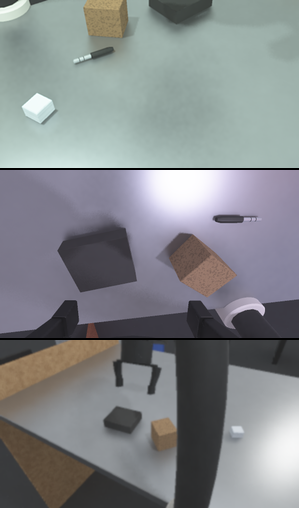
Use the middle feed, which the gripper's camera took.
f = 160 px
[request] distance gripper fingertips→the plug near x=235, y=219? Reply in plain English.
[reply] Straight-line range from the fingertips to the plug near x=235, y=219: 19.4 cm.
